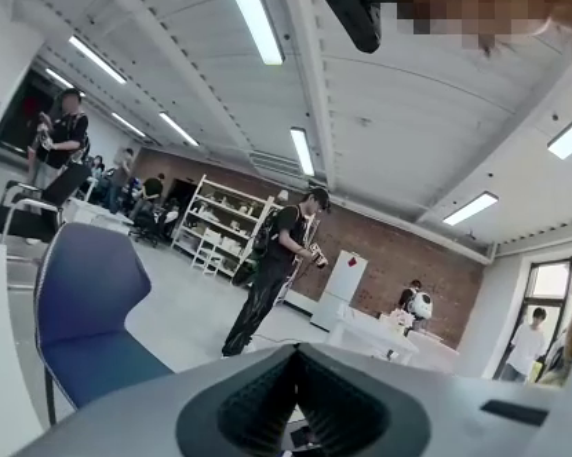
Prompt: The surface at (x=279, y=121) is how far from the surface at (x=341, y=242)? (in metres)
Response: 2.68

Prompt: Please compute the straight-line distance between the surface at (x=166, y=72) and the surface at (x=273, y=108). (in metres)
Response: 1.98

Prompt: For the log: distance between the surface at (x=301, y=98) and the surface at (x=441, y=298)? (in metres)
Response: 4.48

Prompt: The surface at (x=301, y=98) or the surface at (x=273, y=108): which one is nearer the camera?
Response: surface at (x=301, y=98)

